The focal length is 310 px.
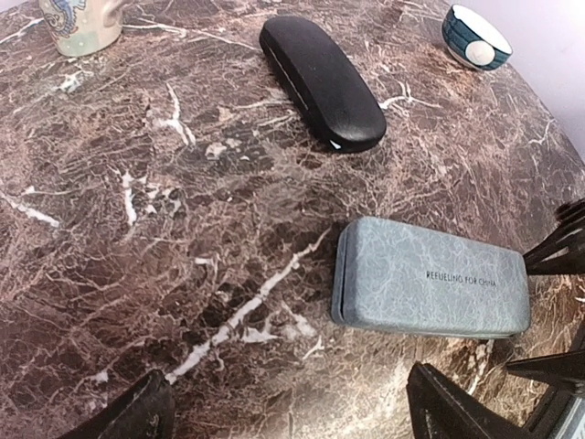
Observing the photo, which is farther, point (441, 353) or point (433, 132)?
point (433, 132)

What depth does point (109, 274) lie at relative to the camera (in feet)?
0.553

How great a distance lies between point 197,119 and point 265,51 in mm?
95

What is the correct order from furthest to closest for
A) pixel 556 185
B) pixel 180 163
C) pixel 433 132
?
pixel 556 185 > pixel 433 132 > pixel 180 163

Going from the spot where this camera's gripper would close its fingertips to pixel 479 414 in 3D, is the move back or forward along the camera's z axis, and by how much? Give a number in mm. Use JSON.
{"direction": "back", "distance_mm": 35}

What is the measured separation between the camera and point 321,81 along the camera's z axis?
0.225 meters

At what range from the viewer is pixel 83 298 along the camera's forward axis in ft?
0.521

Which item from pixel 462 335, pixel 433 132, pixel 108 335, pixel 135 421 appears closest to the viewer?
pixel 135 421

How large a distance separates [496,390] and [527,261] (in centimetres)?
11.2

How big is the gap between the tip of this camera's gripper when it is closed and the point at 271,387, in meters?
0.084

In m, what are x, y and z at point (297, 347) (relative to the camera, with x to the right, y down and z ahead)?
(0.008, 0.076, 0.177)

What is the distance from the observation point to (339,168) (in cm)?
23.7

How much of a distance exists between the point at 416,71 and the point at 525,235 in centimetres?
22.6

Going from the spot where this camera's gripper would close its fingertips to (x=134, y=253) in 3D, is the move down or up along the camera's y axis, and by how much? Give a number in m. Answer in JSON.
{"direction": "up", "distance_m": 0.034}

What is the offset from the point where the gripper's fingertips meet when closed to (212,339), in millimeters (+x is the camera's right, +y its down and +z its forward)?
(-44, 14, 76)

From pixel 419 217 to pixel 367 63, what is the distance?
0.607 ft

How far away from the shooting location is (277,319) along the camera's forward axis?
0.596 feet

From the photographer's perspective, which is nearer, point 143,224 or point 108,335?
point 108,335

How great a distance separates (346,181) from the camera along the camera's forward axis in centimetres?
23.4

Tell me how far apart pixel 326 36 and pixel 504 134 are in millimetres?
261

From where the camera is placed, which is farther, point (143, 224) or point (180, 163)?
point (180, 163)

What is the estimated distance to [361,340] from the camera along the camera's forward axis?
0.187 meters

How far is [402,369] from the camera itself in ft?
0.603

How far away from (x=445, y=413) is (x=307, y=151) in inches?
8.00

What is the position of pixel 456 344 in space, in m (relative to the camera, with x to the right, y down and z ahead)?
(0.129, 0.093, 0.199)

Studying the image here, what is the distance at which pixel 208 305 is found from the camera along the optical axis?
0.176m

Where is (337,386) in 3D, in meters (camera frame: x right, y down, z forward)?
(0.032, 0.101, 0.172)
